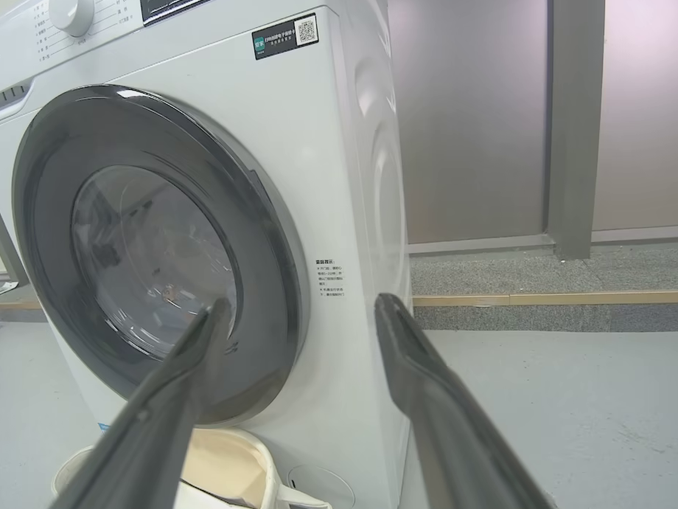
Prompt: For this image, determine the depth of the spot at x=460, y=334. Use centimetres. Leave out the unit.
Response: 110.0

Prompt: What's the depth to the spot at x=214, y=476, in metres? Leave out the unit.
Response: 0.577

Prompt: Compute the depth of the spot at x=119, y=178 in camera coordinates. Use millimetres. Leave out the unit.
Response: 472

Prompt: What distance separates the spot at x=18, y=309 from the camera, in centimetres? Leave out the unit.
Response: 180.6

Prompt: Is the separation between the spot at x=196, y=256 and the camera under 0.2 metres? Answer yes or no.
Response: no

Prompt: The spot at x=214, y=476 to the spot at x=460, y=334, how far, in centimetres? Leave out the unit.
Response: 77.3

